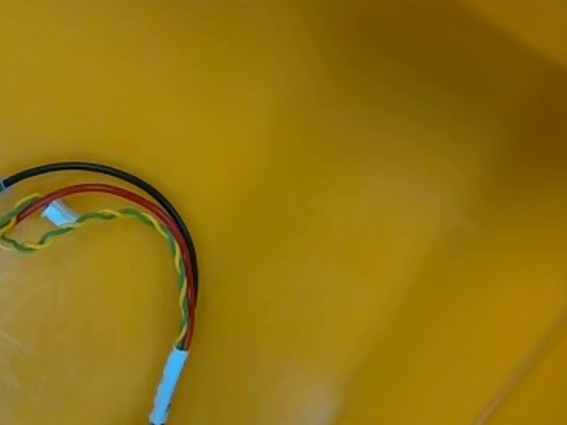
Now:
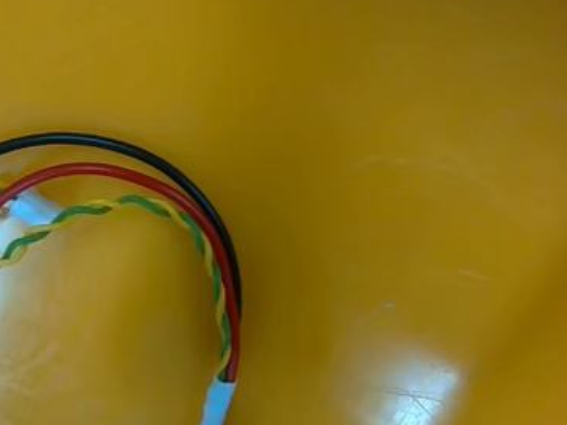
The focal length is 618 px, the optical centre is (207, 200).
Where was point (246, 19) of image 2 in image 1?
[216, 99]
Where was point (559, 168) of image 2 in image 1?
[416, 214]
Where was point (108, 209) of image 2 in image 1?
[113, 216]
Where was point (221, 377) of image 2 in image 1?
[179, 346]
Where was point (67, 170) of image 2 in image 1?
[86, 188]
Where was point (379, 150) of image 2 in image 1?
[298, 192]
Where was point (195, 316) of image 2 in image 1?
[163, 301]
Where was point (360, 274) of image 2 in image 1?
[281, 278]
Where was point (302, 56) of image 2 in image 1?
[251, 126]
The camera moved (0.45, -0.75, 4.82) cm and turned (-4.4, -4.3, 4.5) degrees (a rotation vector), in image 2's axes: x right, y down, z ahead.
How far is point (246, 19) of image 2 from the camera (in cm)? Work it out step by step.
Match in image 1: (216, 99)
Lens distortion: small
Without the rotation = (216, 99) rotated by (4.4, 4.3, -4.5) degrees = (253, 47)
Shift in y = 47 - 19 = 28 px
Pixels from centre = 47 - 200 = -153 px
Depth = (focal length * move down - pixels from centre * move ahead) / shift = (618 * (-0.75) - (-153) * 4.82) / 28 = (-463.5 - (-737.46)) / 28 = 273.96 / 28 = 9.8 cm
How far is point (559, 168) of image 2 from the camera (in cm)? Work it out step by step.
Match in image 1: (416, 214)
Lens distortion: small
Without the rotation = (416, 214) rotated by (4.4, 4.3, -4.5) degrees = (468, 147)
Shift in x = 468 - 559 = -91 px
Pixels from centre = 468 - 207 = 261 px
Depth = (focal length * move right - pixels from centre * move ahead) / shift = (618 * 0.45 - 261 * 4.82) / (-91) = (278.1 - 1258.02) / (-91) = -979.92 / (-91) = 10.8 cm
